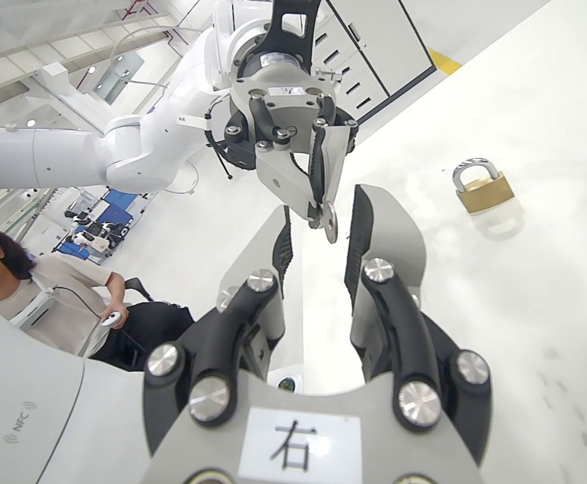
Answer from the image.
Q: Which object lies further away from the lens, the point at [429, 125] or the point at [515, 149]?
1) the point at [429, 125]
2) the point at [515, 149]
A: 1) the point at [429, 125]
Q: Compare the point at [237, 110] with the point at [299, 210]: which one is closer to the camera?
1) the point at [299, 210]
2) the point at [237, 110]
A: 1) the point at [299, 210]
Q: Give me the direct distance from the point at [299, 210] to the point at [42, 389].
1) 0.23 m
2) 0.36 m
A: 2) 0.36 m
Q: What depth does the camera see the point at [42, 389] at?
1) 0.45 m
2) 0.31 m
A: 2) 0.31 m
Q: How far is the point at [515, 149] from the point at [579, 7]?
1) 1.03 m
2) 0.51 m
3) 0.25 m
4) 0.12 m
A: 3) 0.25 m
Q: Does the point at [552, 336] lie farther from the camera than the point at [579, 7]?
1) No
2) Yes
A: 1) No
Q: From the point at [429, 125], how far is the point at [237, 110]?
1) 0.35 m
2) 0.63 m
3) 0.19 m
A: 1) 0.35 m
